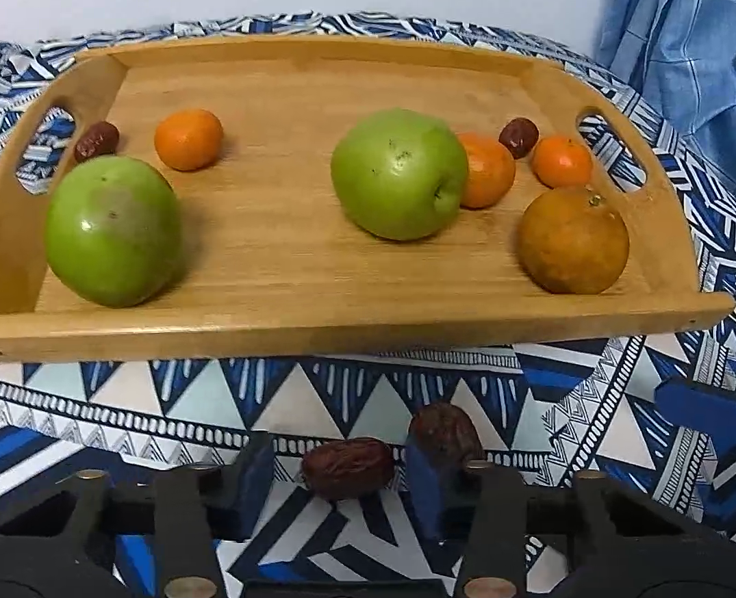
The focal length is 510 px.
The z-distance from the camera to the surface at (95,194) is sixteen centimetres.
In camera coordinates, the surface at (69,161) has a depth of twenty-four centimetres.
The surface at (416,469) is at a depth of twelve centimetres.
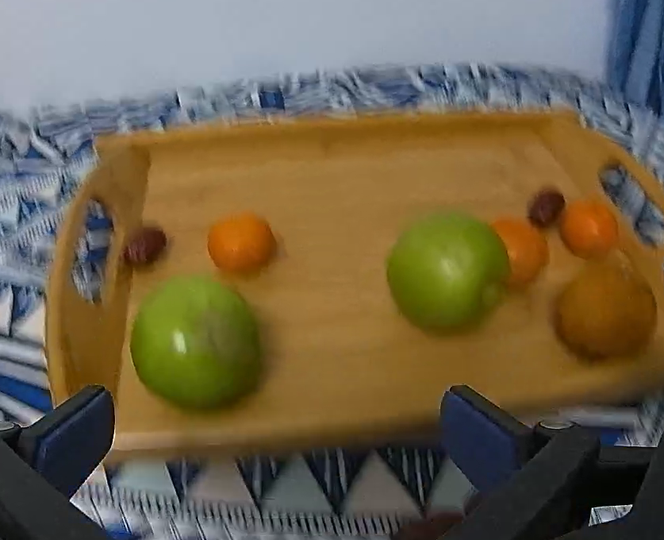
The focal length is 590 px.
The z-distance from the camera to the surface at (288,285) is thirty-two centimetres.
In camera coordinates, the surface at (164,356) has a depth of twenty-two centimetres.
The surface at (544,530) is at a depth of seven centimetres.
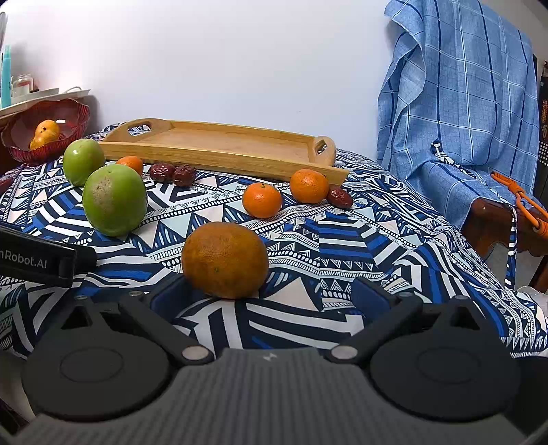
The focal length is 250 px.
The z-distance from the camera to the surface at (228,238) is thirteen centimetres.
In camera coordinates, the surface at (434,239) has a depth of twenty-two centimetres.
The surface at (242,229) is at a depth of fourteen centimetres.
